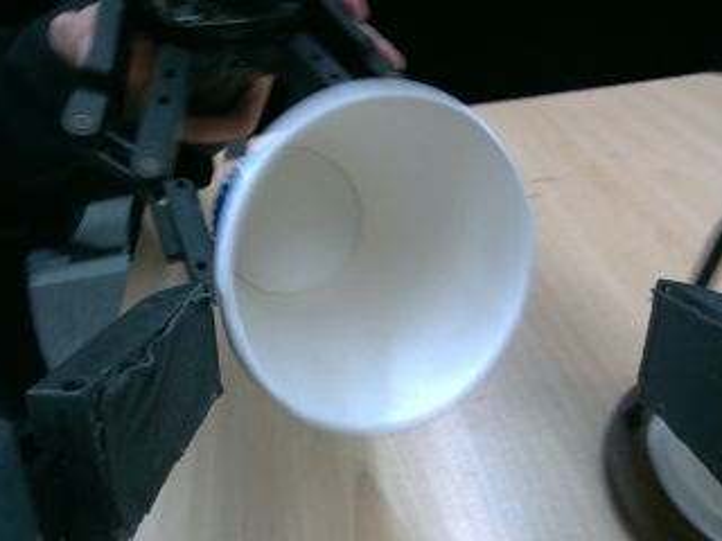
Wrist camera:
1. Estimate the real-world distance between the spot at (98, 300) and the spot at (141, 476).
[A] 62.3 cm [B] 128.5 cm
B
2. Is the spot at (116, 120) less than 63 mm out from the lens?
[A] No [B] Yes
A
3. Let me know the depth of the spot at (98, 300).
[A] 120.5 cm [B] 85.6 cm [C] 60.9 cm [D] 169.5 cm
A
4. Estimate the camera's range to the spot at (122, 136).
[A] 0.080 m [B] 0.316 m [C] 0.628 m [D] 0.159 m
D
